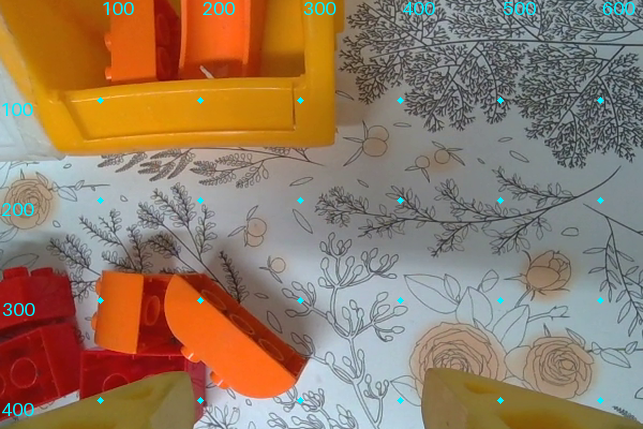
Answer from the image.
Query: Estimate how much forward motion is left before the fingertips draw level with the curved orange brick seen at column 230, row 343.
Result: 5.7 centimeters
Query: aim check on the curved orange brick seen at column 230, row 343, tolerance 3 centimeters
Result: No
